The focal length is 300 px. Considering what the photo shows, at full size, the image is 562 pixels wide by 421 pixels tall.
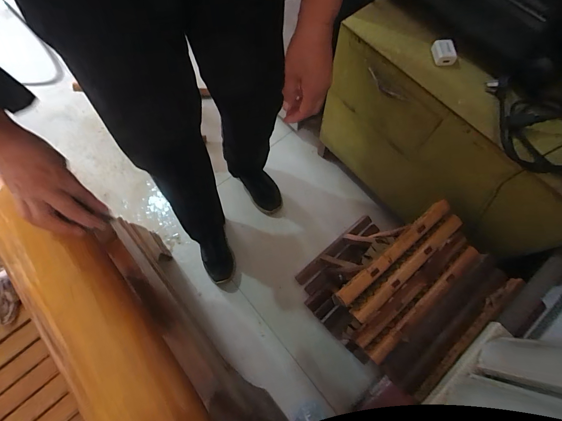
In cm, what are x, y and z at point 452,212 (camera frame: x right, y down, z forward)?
(37.6, 0.5, 65.7)

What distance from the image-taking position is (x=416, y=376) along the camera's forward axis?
0.55m

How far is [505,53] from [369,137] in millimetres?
316

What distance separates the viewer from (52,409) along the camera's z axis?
566 millimetres

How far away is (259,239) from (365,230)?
1.196 feet

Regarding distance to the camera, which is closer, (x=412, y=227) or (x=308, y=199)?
(x=412, y=227)

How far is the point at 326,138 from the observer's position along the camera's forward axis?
975 millimetres

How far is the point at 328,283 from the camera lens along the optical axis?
941mm

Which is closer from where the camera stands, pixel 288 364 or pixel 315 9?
pixel 315 9

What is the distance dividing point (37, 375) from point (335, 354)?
727mm

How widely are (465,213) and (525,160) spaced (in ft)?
0.52

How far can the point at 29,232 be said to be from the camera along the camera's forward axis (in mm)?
415

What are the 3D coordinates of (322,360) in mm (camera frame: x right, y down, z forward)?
(126, 453, 904)

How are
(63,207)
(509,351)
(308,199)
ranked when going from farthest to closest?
(308,199), (509,351), (63,207)

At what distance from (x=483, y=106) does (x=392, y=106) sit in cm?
19.1

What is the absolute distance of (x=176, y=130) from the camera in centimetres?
56.1

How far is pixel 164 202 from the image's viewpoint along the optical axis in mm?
1077

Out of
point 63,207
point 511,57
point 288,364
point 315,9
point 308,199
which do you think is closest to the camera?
point 315,9

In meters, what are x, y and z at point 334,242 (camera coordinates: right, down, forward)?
(0.176, 0.105, 0.980)

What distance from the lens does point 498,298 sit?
591 mm

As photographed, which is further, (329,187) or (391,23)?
(329,187)

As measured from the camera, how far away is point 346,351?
0.91 meters

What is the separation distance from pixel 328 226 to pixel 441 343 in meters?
0.53
